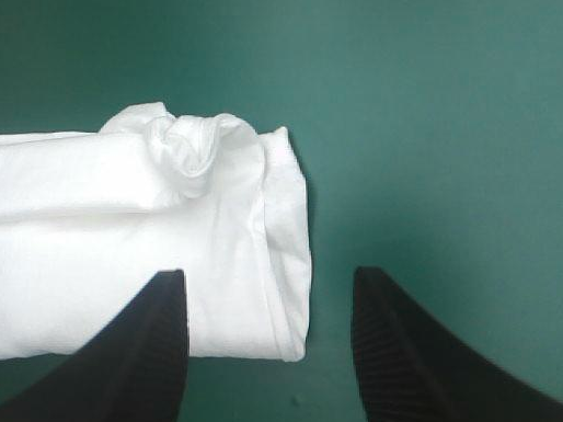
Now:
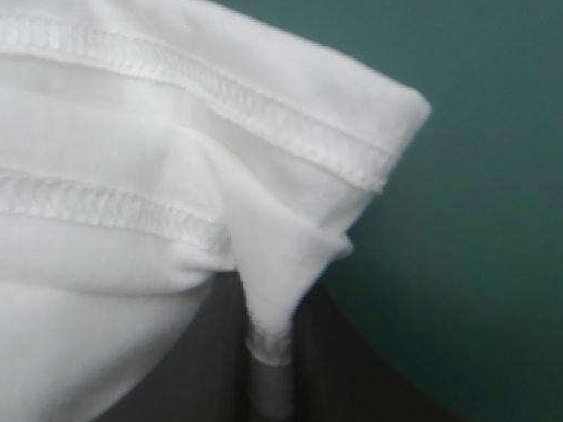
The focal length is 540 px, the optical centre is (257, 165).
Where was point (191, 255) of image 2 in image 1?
out of view
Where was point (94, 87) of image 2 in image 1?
out of view
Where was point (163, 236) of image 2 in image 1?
out of view
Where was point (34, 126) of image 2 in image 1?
out of view
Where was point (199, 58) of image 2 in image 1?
out of view
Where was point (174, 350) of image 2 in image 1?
on the gripper
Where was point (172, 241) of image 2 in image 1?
out of view
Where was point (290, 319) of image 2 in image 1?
on the gripper
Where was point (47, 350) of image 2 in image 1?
out of view
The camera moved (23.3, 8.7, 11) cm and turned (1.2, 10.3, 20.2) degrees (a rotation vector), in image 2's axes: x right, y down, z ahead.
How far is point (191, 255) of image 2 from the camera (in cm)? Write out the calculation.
In image 1: out of view, so can't triangulate
Depth by eye ≈ 11.7 cm
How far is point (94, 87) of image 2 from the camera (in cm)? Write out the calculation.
In image 1: out of view, so can't triangulate
Depth by eye ≈ 12.3 cm
